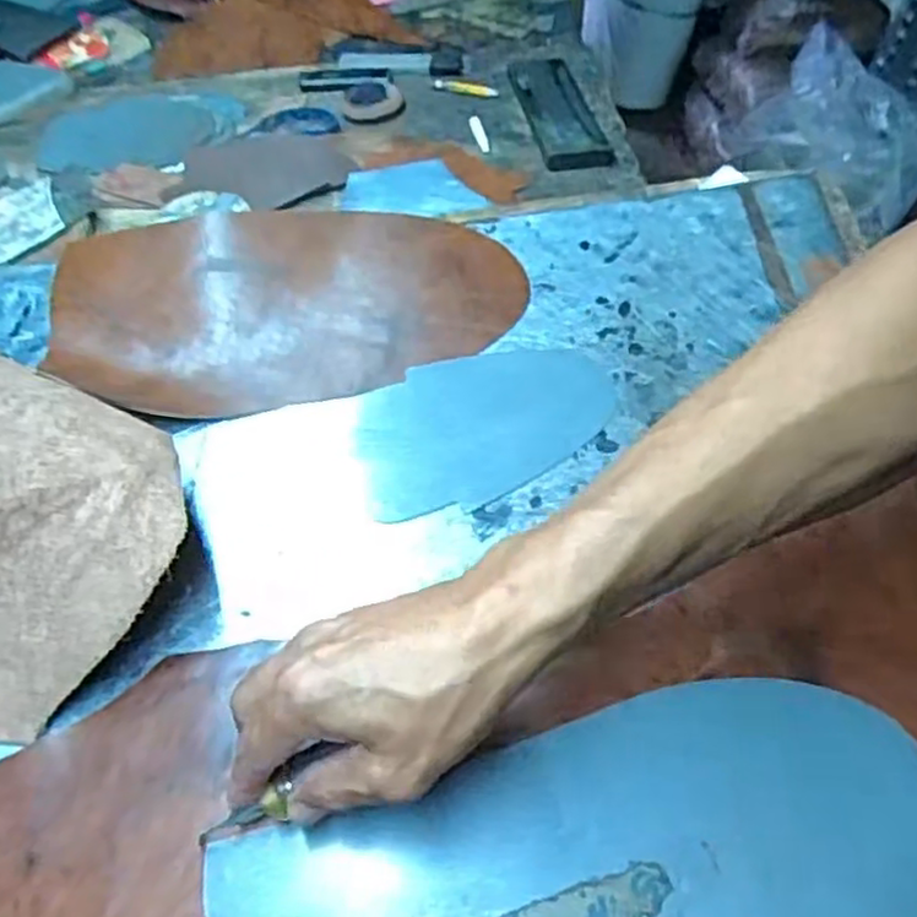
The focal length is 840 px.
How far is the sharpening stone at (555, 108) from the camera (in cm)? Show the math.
Edges: (536, 59), (584, 169)
Actual size ≈ 10.1 cm
Apparent size = sqrt((584 - 536)^2 + (169 - 59)^2) = 120 px
Depth = focal length * actual size / apparent size = 840 * 10.1 / 120 = 70.7 cm
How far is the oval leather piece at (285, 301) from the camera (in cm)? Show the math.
Edges: (51, 313), (522, 313)
Actual size ≈ 30.5 cm
Apparent size = 522 - 51 = 471 px
Depth = focal length * actual size / apparent size = 840 * 30.5 / 471 = 54.4 cm
